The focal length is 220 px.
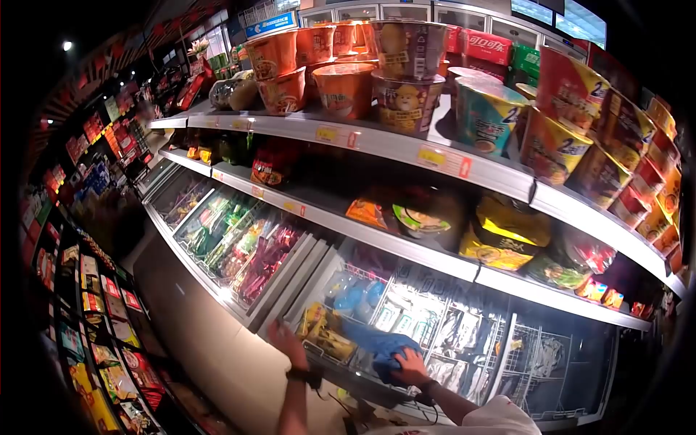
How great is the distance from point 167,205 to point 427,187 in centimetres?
221.8

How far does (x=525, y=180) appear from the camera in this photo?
0.31m

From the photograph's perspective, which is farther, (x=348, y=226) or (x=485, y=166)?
(x=348, y=226)

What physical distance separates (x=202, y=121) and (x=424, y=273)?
1227mm

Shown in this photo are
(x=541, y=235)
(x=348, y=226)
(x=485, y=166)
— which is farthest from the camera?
(x=348, y=226)

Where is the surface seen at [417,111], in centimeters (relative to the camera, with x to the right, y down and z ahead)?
(10.6, -17.8, 34.9)

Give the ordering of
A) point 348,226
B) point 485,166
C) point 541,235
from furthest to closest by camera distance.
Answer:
point 348,226
point 541,235
point 485,166

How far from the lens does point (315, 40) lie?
441mm

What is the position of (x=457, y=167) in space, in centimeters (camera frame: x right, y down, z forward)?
(17.3, -7.9, 35.1)

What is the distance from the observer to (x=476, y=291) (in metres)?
0.92

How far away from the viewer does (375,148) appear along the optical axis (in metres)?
0.40

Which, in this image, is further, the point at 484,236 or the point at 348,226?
the point at 348,226

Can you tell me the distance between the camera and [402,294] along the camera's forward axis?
100.1 cm

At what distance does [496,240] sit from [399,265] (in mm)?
684

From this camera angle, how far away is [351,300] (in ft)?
3.42

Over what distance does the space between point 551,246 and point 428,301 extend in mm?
697

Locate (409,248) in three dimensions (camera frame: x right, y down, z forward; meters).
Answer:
(0.141, 0.094, 0.587)

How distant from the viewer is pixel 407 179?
0.71 meters

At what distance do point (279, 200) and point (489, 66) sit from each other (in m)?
0.97

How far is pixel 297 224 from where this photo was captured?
121.6cm

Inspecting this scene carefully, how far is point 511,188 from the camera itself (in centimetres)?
31.9

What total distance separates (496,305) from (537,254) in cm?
58.5
